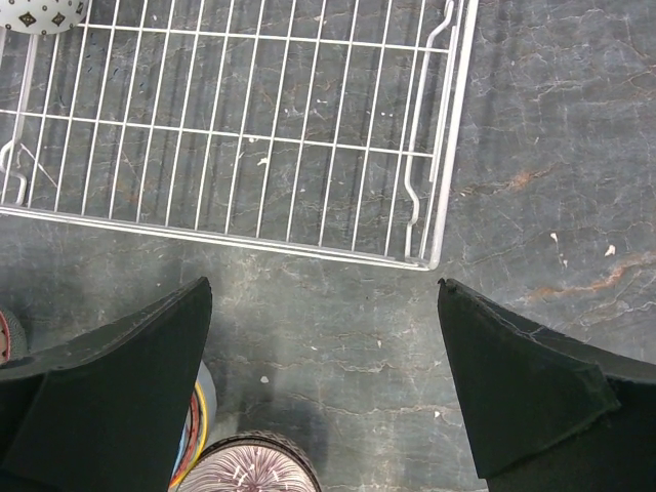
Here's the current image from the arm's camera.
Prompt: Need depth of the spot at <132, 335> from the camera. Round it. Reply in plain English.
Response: About 0.09 meters.

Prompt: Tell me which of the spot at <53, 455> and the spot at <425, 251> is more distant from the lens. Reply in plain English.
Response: The spot at <425, 251> is the farther one.

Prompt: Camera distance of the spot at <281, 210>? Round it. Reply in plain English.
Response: I'd say 0.37 meters.

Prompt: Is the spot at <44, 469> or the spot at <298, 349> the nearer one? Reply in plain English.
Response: That would be the spot at <44, 469>.

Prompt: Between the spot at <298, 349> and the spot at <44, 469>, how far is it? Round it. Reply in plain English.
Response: Around 0.31 meters.

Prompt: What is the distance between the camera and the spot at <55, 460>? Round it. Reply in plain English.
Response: 0.07 meters, roughly.

